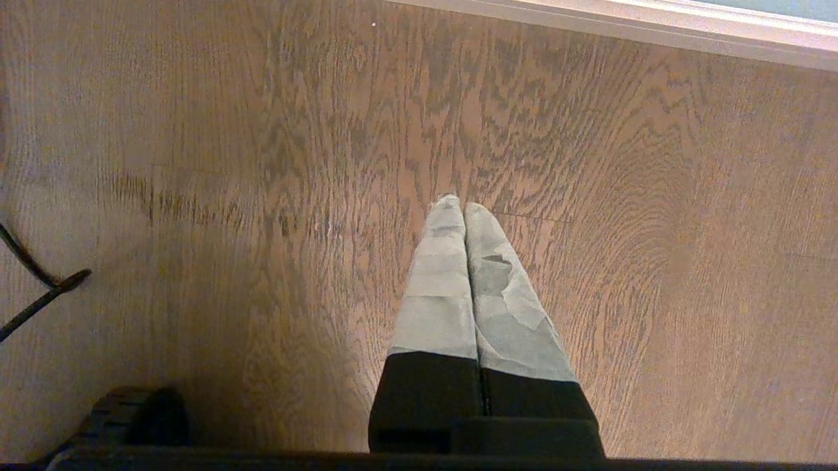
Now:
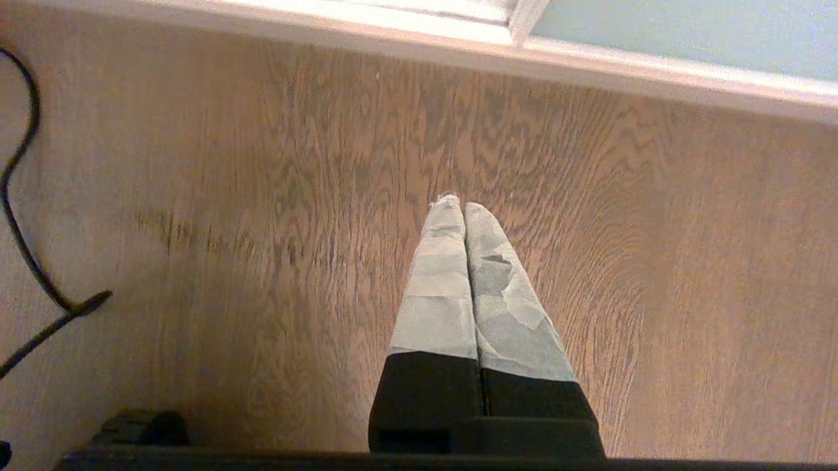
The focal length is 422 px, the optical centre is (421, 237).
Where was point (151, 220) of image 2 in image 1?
[130, 189]
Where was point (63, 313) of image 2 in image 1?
[45, 288]
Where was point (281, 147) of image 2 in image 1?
[267, 108]
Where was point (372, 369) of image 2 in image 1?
[371, 346]
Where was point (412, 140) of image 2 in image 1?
[414, 100]
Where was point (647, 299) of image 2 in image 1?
[664, 274]
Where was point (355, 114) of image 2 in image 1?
[349, 70]
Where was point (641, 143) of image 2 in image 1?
[670, 103]
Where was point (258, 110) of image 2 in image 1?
[240, 65]
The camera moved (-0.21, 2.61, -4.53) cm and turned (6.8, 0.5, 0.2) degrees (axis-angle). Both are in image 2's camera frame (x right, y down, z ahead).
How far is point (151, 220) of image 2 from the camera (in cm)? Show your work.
Same point in image 1: (130, 189)
Lens distortion: small
Corrected for the turn = (130, 189) rotated by (-6.8, -0.5, -0.2) degrees = (126, 240)
Parallax in x = 126 - 151 = -25 px
Pixels from centre = 126 - 421 = -295 px
Depth = (focal length * move right - pixels from centre * move ahead) / parallax = (422 * (-0.21) - (-295) * (-4.53)) / (-25) = (-88.62 - 1336.35) / (-25) = -1424.97 / (-25) = 57.0 cm
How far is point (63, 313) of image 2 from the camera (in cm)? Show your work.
Same point in image 1: (45, 288)
Lens distortion: small
Corrected for the turn = (45, 288) rotated by (-6.8, -0.5, -0.2) degrees = (30, 342)
Parallax in x = 30 - 63 = -33 px
Pixels from centre = 30 - 421 = -391 px
Depth = (focal length * move right - pixels from centre * move ahead) / parallax = (422 * (-0.21) - (-391) * (-4.53)) / (-33) = (-88.62 - 1771.23) / (-33) = -1859.85 / (-33) = 56.4 cm
